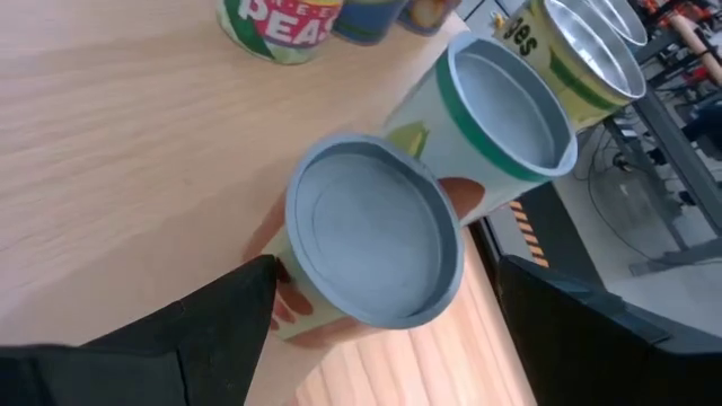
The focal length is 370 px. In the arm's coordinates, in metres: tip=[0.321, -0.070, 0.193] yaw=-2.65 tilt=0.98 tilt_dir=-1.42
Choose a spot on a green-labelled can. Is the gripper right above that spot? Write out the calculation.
Green-labelled can: pixel (557, 33)
Spot straight below the gripper: (386, 271)
Error right in the picture ≈ 0.058 m
Error up in the picture ≈ 0.097 m
Picture right, in the arm's axes = (cos(yaw), sin(yaw)) = (cos(-2.65), sin(-2.65)) = (-0.882, -0.472)
Picture up, in the arm's axes = (-sin(yaw), cos(yaw)) = (0.472, -0.882)
Move = error right * picture right + error up * picture up = 0.058 * (-0.882, -0.472) + 0.097 * (0.472, -0.882) = (-0.005, -0.113) m
Goal = tip + move = (0.321, -0.070) + (-0.005, -0.113) = (0.316, -0.183) m
Distance to move = sqrt((-0.005)^2 + (-0.113)^2) = 0.113 m
Lined up (within 0.02 m)? 0.113 >= 0.02, so no
